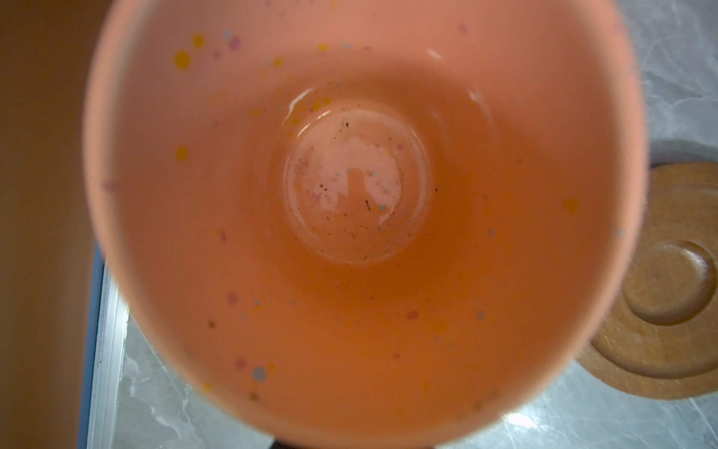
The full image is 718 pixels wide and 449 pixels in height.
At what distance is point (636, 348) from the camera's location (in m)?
0.128

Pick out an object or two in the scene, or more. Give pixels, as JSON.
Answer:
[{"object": "peach mug", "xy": [350, 217]}]

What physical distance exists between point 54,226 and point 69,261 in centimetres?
2.5

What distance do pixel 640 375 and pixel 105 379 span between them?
32.7cm

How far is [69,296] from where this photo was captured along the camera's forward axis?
18.6 cm

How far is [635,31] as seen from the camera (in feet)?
0.388

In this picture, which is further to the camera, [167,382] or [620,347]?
[167,382]

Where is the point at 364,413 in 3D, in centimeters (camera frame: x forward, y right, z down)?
(5.9, 0.3, 4.3)

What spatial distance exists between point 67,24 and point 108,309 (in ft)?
0.551

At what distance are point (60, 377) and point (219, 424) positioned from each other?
0.138m

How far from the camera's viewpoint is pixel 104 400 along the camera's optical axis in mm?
181

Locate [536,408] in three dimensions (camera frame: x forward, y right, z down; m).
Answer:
(0.145, 0.108, 0.101)

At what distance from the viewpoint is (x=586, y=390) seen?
14.1 centimetres

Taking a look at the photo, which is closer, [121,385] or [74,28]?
[74,28]

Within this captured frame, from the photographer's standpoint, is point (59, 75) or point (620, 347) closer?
point (620, 347)

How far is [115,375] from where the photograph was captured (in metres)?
0.174

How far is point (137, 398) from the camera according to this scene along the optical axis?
0.570 ft

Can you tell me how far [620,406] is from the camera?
0.460ft
